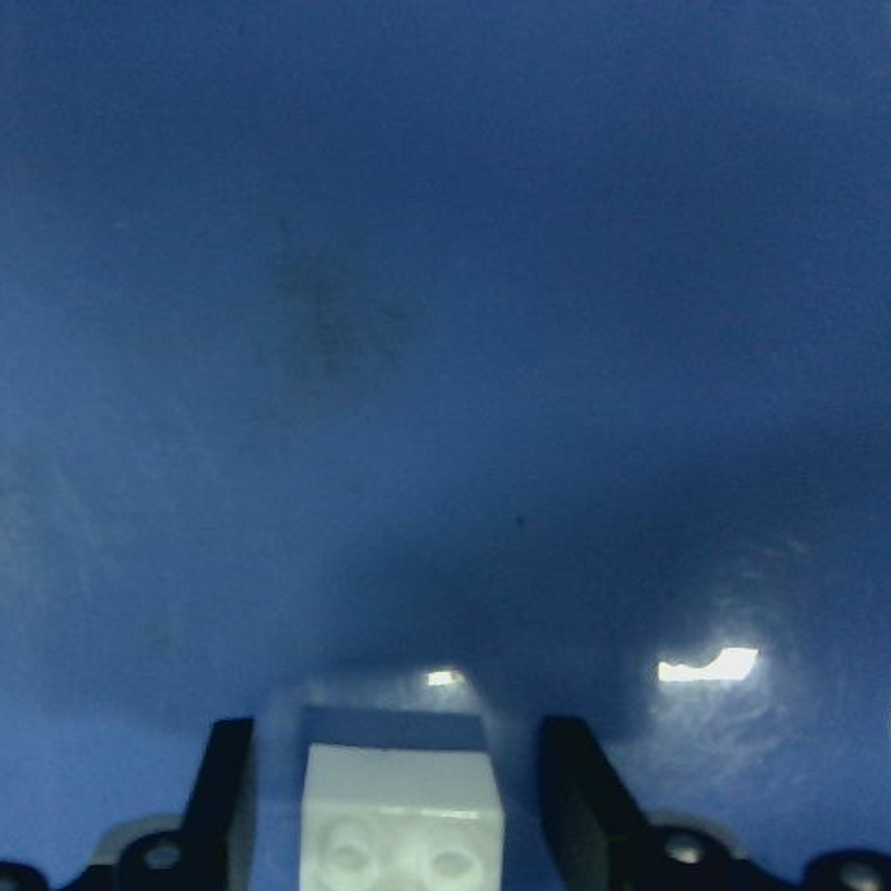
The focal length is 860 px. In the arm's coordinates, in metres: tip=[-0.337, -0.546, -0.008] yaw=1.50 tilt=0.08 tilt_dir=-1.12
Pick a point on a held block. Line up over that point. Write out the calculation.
Held block: pixel (403, 812)
Going straight down, the gripper lands at: (405, 756)
Gap right in the image ≈ 0.000 m
Gap up in the image ≈ 0.004 m
Image right, in the arm's axes = (cos(yaw), sin(yaw)) = (cos(1.50), sin(1.50)) = (0.071, 0.997)
Image up, in the arm's axes = (-sin(yaw), cos(yaw)) = (-0.997, 0.071)
Move = gap right × image right + gap up × image up = 0.000 × (0.071, 0.997) + 0.004 × (-0.997, 0.071) = (-0.004, 0.000) m
New position = tip + move = (-0.337, -0.546) + (-0.004, 0.000) = (-0.341, -0.546) m
Length of the move = √((-0.004)² + 0.000²) = 0.004 m
Already lined up (within 0.02 m)? 0.004 < 0.02, so yes
